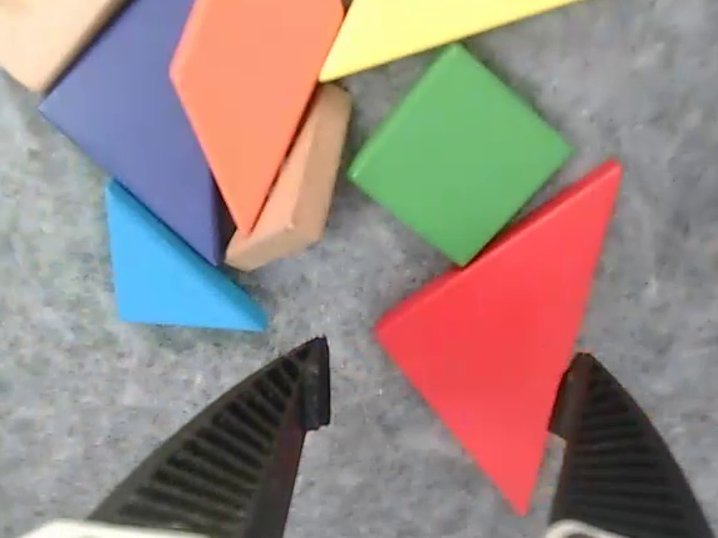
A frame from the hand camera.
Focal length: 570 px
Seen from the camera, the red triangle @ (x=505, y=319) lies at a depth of 14.3 cm.
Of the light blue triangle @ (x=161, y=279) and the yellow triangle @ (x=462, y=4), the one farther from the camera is the light blue triangle.
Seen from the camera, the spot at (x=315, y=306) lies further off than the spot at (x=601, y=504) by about 6.1 cm.
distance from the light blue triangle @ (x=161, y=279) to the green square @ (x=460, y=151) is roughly 7.4 cm
